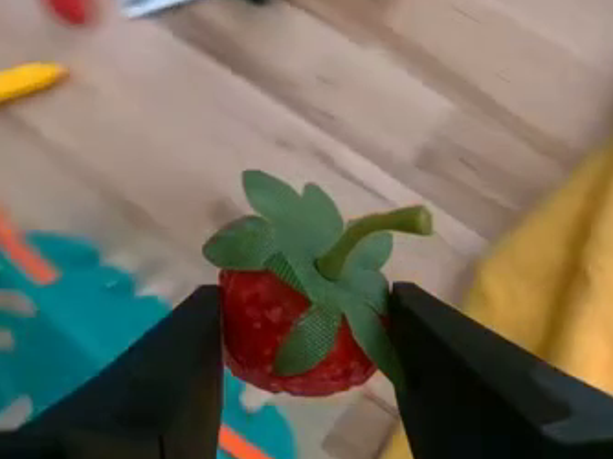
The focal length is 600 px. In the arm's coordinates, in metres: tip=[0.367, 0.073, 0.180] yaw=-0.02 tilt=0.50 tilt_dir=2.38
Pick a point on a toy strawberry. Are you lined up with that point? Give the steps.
Toy strawberry: pixel (301, 318)
Spot straight below the gripper: (314, 309)
Offset right in the picture ≈ 0.002 m
Offset up in the picture ≈ 0.002 m
Picture right, in the arm's axes = (cos(yaw), sin(yaw)) = (cos(-0.02), sin(-0.02)) = (1.000, -0.020)
Picture up, in the arm's axes = (-sin(yaw), cos(yaw)) = (0.020, 1.000)
Move = offset right × picture right + offset up × picture up = 0.002 × (1.000, -0.020) + 0.002 × (0.020, 1.000) = (0.002, 0.002) m
Goal = tip + move = (0.367, 0.073) + (0.002, 0.002) = (0.369, 0.075) m
Length of the move = √(0.002² + 0.002²) = 0.003 m
Lined up (within 0.02 m)? 0.003 < 0.02, so yes
